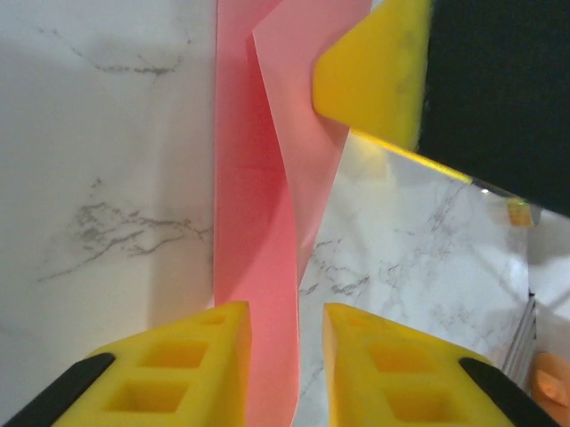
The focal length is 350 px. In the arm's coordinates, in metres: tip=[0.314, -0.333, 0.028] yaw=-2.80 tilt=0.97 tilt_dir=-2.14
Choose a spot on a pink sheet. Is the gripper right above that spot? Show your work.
Pink sheet: at (278, 153)
Spot straight below the gripper: (248, 310)
Gap right in the image ≈ 0.009 m
Gap up in the image ≈ 0.049 m
Image right, in the arm's axes = (cos(yaw), sin(yaw)) = (cos(-2.80), sin(-2.80)) = (-0.942, -0.335)
Image up, in the arm's axes = (-sin(yaw), cos(yaw)) = (0.335, -0.942)
Move = gap right × image right + gap up × image up = 0.009 × (-0.942, -0.335) + 0.049 × (0.335, -0.942) = (0.008, -0.049) m
Target = tip + move = (0.314, -0.333) + (0.008, -0.049) = (0.322, -0.382) m
Length of the move = √(0.008² + (-0.049)²) = 0.050 m
Lined up (within 0.02 m)? 0.050 ≥ 0.02, so no
